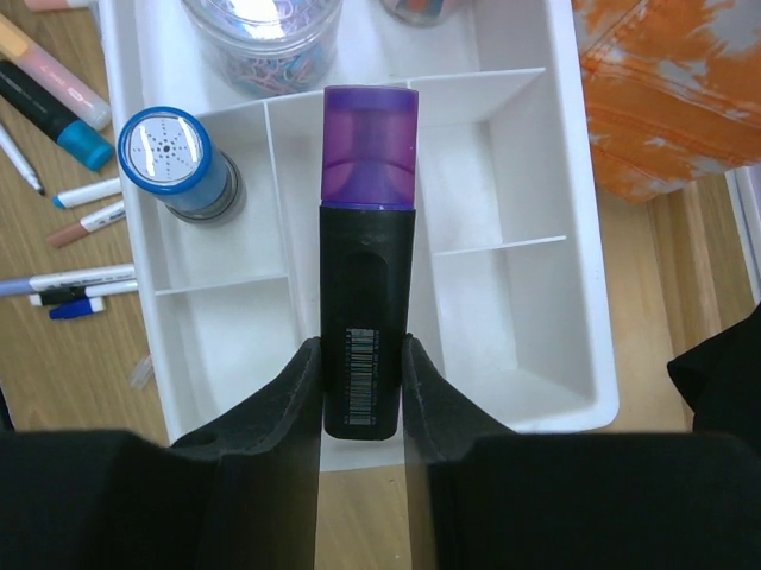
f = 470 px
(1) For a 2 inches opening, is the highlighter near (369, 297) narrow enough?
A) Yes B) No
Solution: A) Yes
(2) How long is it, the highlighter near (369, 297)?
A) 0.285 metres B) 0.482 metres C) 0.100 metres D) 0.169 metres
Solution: C) 0.100 metres
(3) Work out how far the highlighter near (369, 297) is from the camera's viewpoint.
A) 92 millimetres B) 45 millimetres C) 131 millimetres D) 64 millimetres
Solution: C) 131 millimetres
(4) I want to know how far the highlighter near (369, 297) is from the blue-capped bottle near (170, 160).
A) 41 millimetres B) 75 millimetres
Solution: B) 75 millimetres
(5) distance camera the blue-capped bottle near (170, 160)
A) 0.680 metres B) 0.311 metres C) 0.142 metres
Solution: C) 0.142 metres
